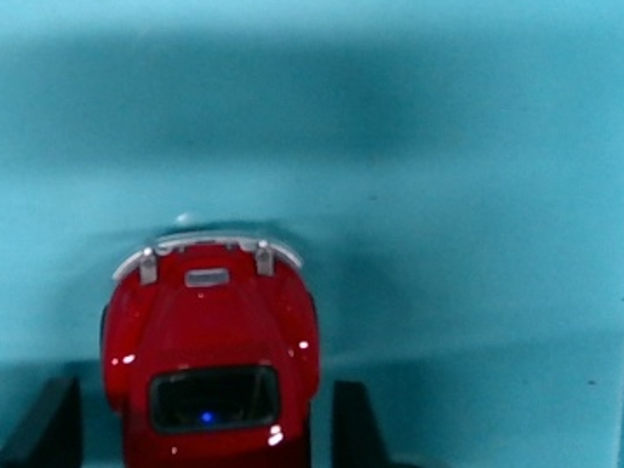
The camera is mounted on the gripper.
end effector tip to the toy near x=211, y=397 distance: 4 centimetres
